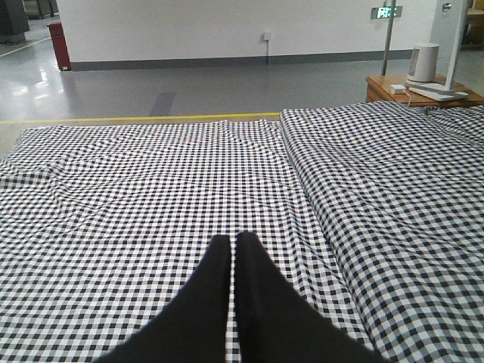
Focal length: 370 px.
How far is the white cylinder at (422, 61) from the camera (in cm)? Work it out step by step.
Physical span ≈ 18.9 cm
Edges: (420, 82), (425, 43)
Span in the image = √((425 - 420)² + (82 - 43)²) = 39 px
Distance from the camera = focal length × physical span / span in the image = 370 × 18.9 / 39 = 179.3 cm
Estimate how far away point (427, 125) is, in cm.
118.6
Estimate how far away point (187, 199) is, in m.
1.00
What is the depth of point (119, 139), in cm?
140.0
